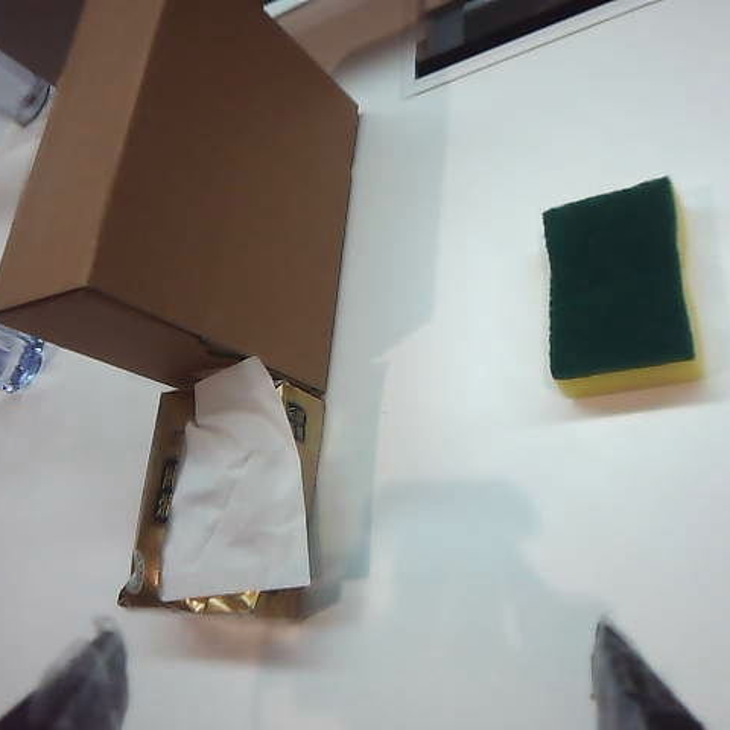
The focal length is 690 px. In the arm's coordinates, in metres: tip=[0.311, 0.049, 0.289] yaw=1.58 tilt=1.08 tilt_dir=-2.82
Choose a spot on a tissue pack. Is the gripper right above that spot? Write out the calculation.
Tissue pack: pixel (230, 501)
Going straight down, the gripper lands at: (705, 684)
Error right in the picture ~ -0.231 m
Error up in the picture ~ 0.088 m
Picture right, in the arm's axes = (cos(yaw), sin(yaw)) = (cos(1.58), sin(1.58)) = (-0.009, 1.000)
Picture up, in the arm's axes = (-sin(yaw), cos(yaw)) = (-1.000, -0.009)
Move = error right * picture right + error up * picture up = -0.231 * (-0.009, 1.000) + 0.088 * (-1.000, -0.009) = (-0.086, -0.232) m
Goal = tip + move = (0.311, 0.049) + (-0.086, -0.232) = (0.225, -0.183) m
Distance to move = sqrt((-0.086)**2 + (-0.232)**2) = 0.247 m
Lined up (within 0.02 m)? 0.247 >= 0.02, so no
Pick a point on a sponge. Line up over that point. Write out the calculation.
Sponge: pixel (618, 280)
Going straight down, the gripper lands at: (705, 684)
Error right in the picture ~ -0.009 m
Error up in the picture ~ 0.185 m
Picture right, in the arm's axes = (cos(yaw), sin(yaw)) = (cos(1.58), sin(1.58)) = (-0.009, 1.000)
Picture up, in the arm's axes = (-sin(yaw), cos(yaw)) = (-1.000, -0.009)
Move = error right * picture right + error up * picture up = -0.009 * (-0.009, 1.000) + 0.185 * (-1.000, -0.009) = (-0.185, -0.011) m
Goal = tip + move = (0.311, 0.049) + (-0.185, -0.011) = (0.126, 0.038) m
Distance to move = sqrt((-0.185)**2 + (-0.011)**2) = 0.185 m
Lined up already (within 0.02 m)? 0.185 >= 0.02, so no
